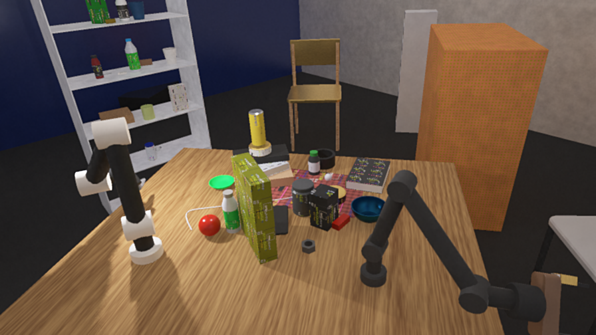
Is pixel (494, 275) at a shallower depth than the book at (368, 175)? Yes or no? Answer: no
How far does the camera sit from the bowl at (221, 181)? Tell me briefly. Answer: Somewhere near 1.47 m.
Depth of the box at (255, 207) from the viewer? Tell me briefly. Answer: 0.97 m or so.
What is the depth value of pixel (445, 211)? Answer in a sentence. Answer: The camera is 1.24 m from pixel (445, 211).
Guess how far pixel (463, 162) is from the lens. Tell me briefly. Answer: Depth: 2.04 m.
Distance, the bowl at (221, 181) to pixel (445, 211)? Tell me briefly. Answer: approx 0.81 m
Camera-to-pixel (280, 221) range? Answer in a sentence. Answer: The camera is 1.22 m from pixel (280, 221).
